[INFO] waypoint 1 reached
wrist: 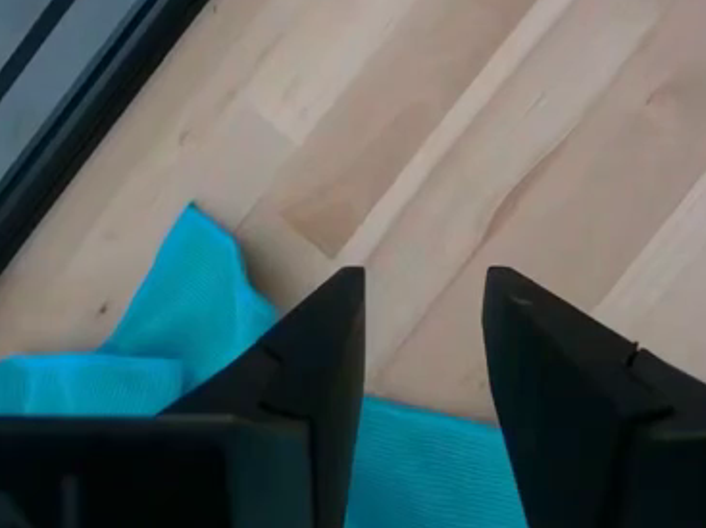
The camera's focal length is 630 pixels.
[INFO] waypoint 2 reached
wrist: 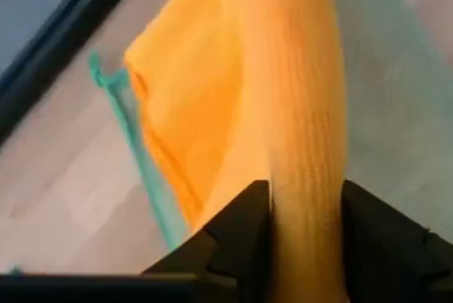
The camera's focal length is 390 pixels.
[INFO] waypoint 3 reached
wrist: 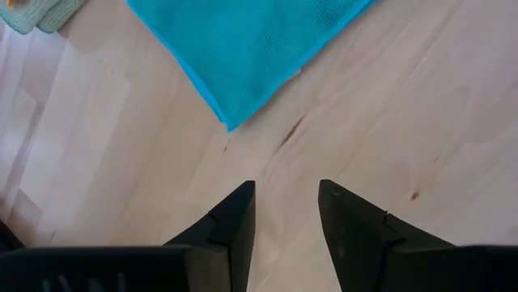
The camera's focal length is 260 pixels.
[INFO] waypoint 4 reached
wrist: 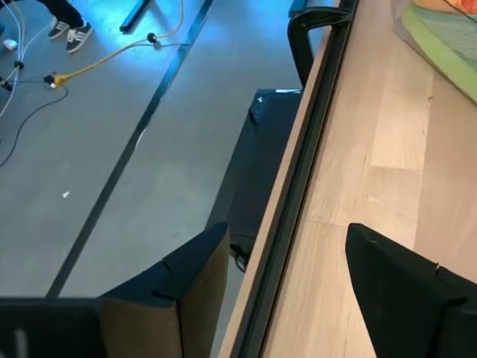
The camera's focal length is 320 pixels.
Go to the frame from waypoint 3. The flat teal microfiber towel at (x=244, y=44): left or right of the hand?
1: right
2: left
2
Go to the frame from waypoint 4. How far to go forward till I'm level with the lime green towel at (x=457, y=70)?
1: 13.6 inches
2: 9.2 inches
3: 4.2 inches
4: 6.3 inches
2
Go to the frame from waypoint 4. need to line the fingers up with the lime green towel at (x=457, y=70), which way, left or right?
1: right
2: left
1
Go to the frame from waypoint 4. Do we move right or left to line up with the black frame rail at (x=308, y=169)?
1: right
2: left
1
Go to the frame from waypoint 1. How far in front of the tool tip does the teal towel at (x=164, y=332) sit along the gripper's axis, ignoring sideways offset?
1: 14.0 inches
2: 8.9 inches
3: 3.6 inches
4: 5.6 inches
4
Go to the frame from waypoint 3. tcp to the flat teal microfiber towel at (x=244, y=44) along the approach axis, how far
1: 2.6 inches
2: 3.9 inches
2
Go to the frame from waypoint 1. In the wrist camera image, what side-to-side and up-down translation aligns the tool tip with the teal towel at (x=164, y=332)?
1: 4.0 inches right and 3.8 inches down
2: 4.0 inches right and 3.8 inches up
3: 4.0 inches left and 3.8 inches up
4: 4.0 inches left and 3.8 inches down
4
